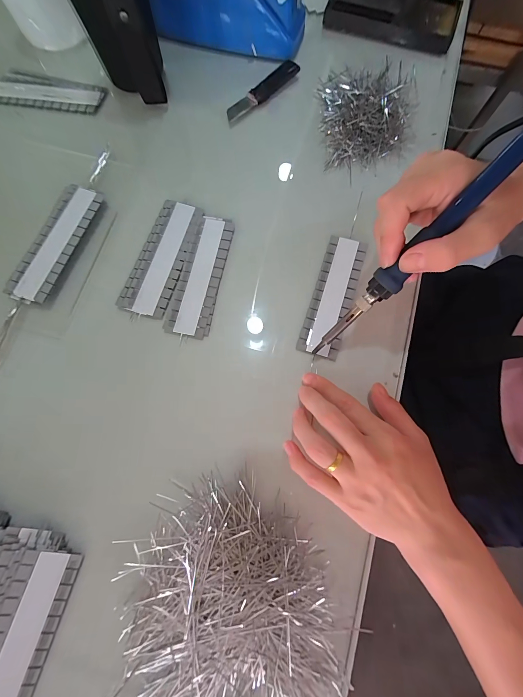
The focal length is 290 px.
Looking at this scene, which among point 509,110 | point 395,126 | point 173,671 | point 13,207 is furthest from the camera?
point 509,110

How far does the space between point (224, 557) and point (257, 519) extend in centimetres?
3.5

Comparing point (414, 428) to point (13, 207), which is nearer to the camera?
point (414, 428)

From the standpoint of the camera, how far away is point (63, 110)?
0.34 meters

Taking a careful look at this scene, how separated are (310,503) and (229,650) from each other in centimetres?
11.2

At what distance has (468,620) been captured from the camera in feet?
0.64

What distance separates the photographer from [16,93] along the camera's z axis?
34.0cm

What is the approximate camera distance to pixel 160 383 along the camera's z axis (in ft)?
0.90

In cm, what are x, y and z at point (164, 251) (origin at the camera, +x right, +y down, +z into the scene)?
(-9.8, -9.8, 29.2)

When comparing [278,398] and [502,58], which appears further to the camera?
[502,58]

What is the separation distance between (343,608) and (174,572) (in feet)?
0.43

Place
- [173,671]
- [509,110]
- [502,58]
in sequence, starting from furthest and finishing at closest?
[509,110] → [502,58] → [173,671]

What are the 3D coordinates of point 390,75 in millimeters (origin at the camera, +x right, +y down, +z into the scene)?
(157, -332, 352)

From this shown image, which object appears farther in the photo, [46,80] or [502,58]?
[502,58]

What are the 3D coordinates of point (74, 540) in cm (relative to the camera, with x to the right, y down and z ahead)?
(-15.0, 15.4, 23.2)

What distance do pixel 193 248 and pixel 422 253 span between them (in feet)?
0.68

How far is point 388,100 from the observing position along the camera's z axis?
33.4 cm

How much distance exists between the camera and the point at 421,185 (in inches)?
7.15

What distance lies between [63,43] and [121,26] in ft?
0.49

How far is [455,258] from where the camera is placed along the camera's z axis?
0.19 meters

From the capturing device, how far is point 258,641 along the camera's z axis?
0.679 ft

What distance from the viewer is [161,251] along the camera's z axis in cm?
29.2

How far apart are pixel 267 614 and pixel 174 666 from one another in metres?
0.07
